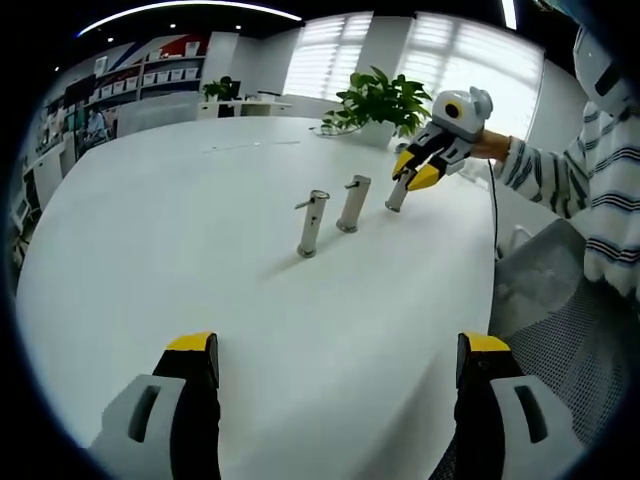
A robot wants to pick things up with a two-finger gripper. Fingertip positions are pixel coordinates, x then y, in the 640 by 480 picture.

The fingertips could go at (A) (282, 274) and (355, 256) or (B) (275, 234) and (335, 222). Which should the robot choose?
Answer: B

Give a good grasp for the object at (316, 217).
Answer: [[292, 211], [322, 242]]

